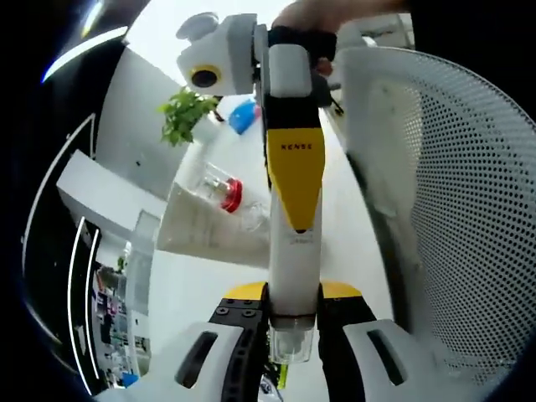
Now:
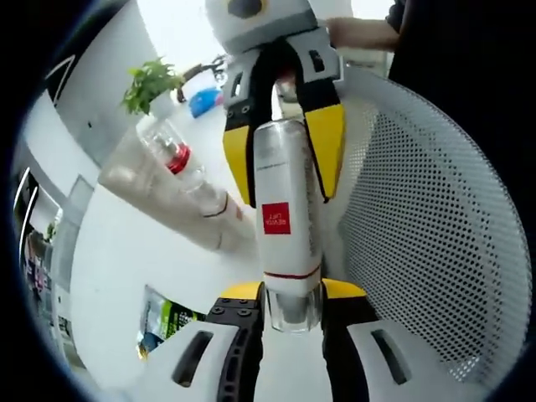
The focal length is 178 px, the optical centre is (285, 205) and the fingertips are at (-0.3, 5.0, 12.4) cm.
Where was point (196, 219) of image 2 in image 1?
[263, 251]
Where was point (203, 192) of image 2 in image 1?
[265, 227]
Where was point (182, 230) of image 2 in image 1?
[249, 263]
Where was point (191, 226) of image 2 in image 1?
[260, 258]
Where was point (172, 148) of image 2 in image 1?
[222, 188]
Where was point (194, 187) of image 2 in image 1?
[256, 225]
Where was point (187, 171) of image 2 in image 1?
[243, 207]
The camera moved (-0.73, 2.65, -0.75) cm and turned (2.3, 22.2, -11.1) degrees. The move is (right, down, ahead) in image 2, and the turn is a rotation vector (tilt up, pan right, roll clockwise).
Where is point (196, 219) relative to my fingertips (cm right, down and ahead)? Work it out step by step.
In image 1: (263, 251)
Lens distortion: small
Corrected for the turn = (263, 251) rotated by (-2.3, -22.2, 11.1) degrees = (174, 253)
Disparity in y = 253 - 219 = 34 px
Pixels from centre = 253 - 205 = 48 px
Depth = (focal length * move down - pixels from centre * move ahead) / disparity = (178 * 2.65 - 48 * (-0.75)) / 34 = (471.7 - (-36)) / 34 = 507.7 / 34 = 14.9 cm
Right of the camera ≈ -8.2 cm
Down from the camera ≈ 1.2 cm
From the fingertips = (right, down, depth) - fingertips = (-8.2, 1.2, 14.9) - (-0.3, 5.0, 12.4) = (-7.9, -3.8, 2.5) cm
If I closed now, would that point be between the fingertips? no
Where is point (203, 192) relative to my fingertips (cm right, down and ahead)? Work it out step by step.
In image 1: (265, 227)
Lens distortion: small
Corrected for the turn = (265, 227) rotated by (-2.3, -22.2, 11.1) degrees = (182, 226)
Disparity in y = 226 - 192 = 34 px
Pixels from centre = 226 - 205 = 21 px
Depth = (focal length * move down - pixels from centre * move ahead) / disparity = (178 * 2.65 - 21 * (-0.75)) / 34 = (471.7 - (-15.75)) / 34 = 487.45 / 34 = 14.3 cm
Right of the camera ≈ -7.2 cm
Down from the camera ≈ -1.2 cm
From the fingertips = (right, down, depth) - fingertips = (-7.2, -1.2, 14.3) - (-0.3, 5.0, 12.4) = (-6.9, -6.2, 1.9) cm
If I closed now, would that point be between the fingertips? no
